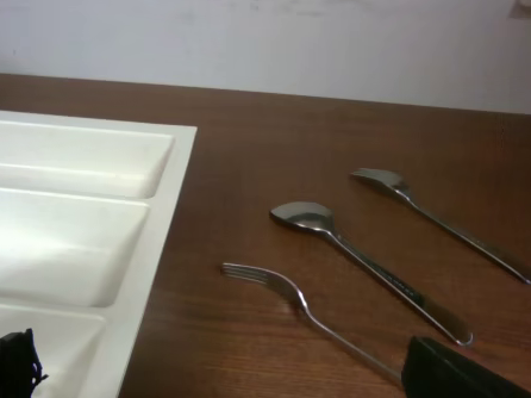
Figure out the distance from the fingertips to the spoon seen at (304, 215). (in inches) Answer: 10.8in away.
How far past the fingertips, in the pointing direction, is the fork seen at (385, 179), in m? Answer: The fork seen at (385, 179): 0.310m.
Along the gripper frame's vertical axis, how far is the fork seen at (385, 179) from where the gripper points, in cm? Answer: Go 6.5cm down.
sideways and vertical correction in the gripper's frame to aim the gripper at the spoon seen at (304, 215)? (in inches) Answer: The gripper should go 3.1in right and 3.1in down.
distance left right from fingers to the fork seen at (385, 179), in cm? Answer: Roughly 17.4cm right.
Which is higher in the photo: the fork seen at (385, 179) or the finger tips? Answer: In the photo, the fork seen at (385, 179) appears higher than the finger tips.
